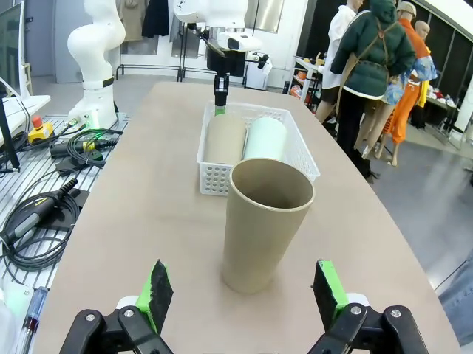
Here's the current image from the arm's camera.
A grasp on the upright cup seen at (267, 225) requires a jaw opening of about 0.073 m.
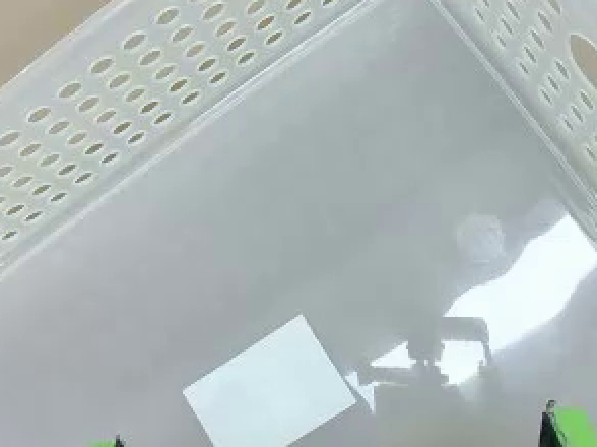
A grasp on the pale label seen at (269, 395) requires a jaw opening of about 0.035 m.
